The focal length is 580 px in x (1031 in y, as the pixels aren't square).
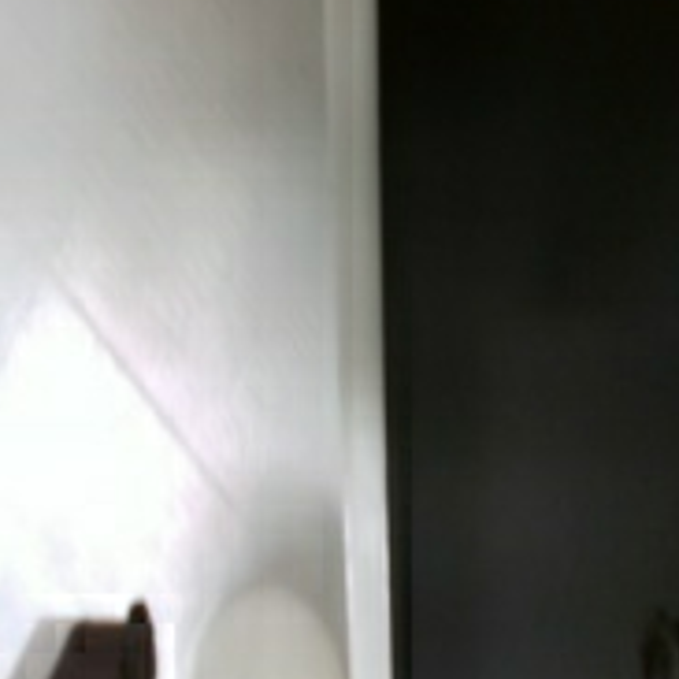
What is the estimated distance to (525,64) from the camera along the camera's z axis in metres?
0.101

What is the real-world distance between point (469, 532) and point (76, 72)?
8.9cm

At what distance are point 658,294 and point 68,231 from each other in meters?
0.109

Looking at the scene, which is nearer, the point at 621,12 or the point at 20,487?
the point at 621,12

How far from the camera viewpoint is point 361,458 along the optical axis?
11.7cm

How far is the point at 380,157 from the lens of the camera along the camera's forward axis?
0.345 ft

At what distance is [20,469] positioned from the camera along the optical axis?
120 mm

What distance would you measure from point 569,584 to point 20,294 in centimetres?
11.4

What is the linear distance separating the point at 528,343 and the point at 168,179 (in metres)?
0.069

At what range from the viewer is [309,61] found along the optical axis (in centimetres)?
10.2

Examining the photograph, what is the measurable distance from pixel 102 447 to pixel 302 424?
0.040 meters

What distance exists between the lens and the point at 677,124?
0.336 feet

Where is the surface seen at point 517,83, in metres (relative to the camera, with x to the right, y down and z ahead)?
(0.031, -0.025, 0.102)

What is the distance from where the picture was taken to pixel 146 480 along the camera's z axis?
0.392ft

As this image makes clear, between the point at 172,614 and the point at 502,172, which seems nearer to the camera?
the point at 502,172

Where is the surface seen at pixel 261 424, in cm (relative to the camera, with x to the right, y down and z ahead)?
(-1.5, 0.9, 11.6)

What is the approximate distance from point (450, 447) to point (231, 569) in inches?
1.88

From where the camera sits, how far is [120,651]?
7.5 cm

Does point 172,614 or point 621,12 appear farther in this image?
point 172,614

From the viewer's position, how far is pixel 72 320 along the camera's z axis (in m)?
0.113

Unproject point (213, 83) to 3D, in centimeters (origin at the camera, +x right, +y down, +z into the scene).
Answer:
(-2.2, -2.5, 10.3)
